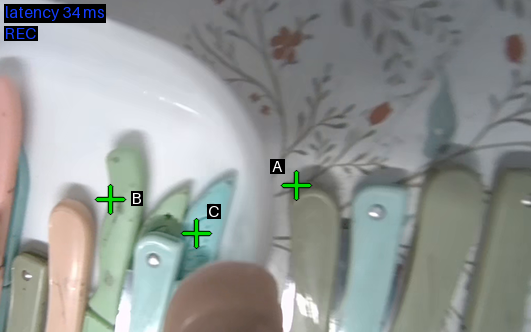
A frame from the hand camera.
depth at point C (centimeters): 16.1
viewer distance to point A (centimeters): 16.6
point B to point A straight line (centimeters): 8.8
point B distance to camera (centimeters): 15.8
